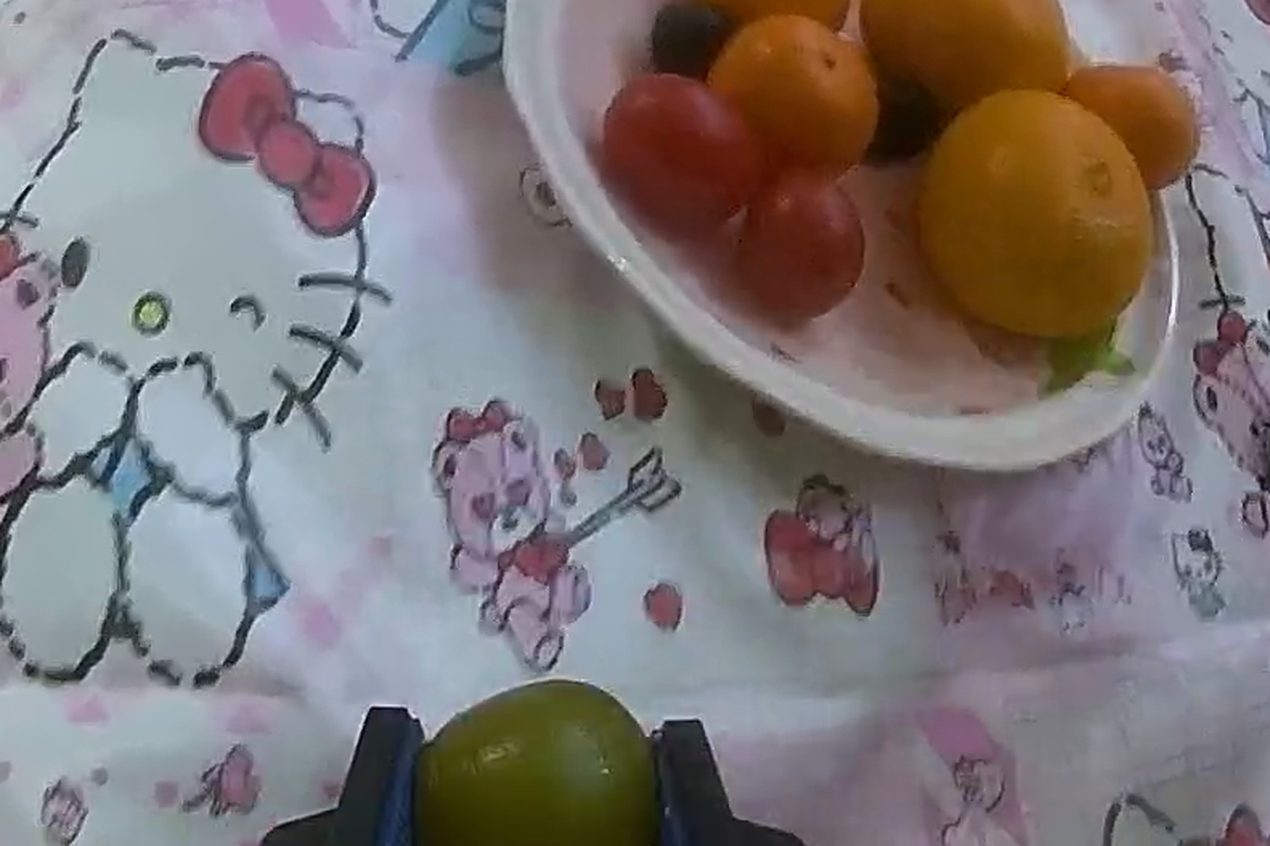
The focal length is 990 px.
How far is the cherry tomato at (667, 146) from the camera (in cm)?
22.5
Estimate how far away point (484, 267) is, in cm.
20.5
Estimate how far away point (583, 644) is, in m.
0.187
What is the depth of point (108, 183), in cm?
18.1
